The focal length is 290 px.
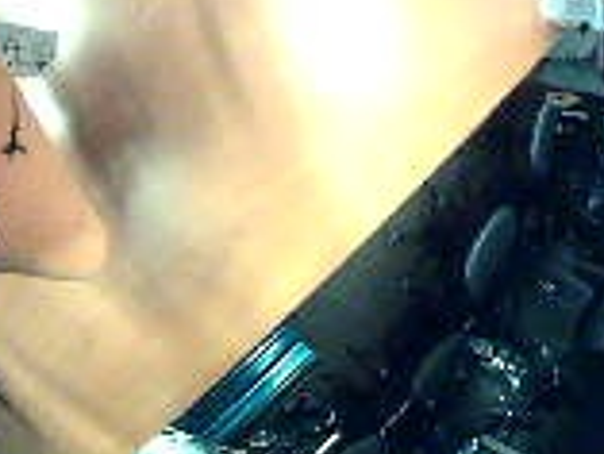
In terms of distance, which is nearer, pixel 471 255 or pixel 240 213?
pixel 240 213

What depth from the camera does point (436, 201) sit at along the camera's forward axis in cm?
172.0

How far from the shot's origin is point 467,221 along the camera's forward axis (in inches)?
78.59

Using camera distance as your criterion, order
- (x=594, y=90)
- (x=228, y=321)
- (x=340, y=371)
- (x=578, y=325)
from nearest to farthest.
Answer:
(x=228, y=321) → (x=594, y=90) → (x=578, y=325) → (x=340, y=371)

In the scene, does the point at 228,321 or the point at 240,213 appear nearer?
the point at 240,213

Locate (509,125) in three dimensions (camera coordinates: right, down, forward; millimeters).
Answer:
(1696, -843, 1867)

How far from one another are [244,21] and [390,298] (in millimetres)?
1795

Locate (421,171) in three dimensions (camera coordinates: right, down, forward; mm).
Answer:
(184, -87, 420)

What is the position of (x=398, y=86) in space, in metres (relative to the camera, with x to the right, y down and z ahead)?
(0.119, -0.187, 0.339)

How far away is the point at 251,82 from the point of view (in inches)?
10.23

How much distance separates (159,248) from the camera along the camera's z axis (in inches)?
10.88

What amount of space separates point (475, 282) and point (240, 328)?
1.28 metres

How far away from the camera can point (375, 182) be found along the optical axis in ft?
1.25

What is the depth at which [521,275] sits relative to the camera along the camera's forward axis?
1.45 m

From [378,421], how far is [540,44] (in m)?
2.41

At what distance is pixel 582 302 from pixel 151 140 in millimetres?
1941

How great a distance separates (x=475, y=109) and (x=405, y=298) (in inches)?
65.21

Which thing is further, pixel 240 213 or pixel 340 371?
pixel 340 371

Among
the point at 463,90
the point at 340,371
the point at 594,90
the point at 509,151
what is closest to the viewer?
the point at 463,90

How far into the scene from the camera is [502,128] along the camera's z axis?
187.1cm

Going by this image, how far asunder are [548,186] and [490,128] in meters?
0.66

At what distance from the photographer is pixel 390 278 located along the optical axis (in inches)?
67.92

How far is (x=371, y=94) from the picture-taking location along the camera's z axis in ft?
1.06
